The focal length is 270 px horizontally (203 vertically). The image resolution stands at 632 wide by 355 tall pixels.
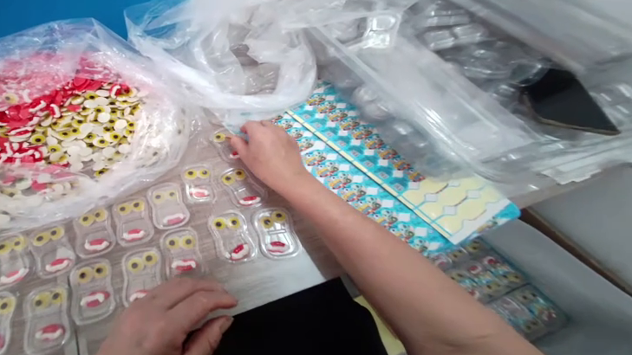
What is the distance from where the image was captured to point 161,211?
35.7 cm

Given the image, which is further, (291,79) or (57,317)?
(291,79)

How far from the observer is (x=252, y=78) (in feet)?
1.548

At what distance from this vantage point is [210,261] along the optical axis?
36.6 cm

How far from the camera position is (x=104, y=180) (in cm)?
32.0

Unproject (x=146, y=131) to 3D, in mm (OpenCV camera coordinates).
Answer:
(-239, -80, 340)

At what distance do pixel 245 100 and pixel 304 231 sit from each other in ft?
0.860

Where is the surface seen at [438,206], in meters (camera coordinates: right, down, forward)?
(0.155, 0.044, 0.480)

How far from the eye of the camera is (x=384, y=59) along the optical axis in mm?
439

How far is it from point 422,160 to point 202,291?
1.179 ft

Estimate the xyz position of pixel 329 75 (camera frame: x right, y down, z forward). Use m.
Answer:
(0.031, -0.245, 0.497)

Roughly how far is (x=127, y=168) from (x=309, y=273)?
0.972 ft

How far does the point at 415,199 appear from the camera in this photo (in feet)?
1.554

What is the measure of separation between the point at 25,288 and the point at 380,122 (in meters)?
0.566

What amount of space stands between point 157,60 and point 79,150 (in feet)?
0.755

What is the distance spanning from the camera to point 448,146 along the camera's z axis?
1.342 ft

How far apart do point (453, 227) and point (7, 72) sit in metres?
0.681

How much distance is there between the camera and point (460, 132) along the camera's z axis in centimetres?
43.8

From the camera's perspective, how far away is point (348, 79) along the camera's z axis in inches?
18.28

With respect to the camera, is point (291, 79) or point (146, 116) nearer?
point (146, 116)
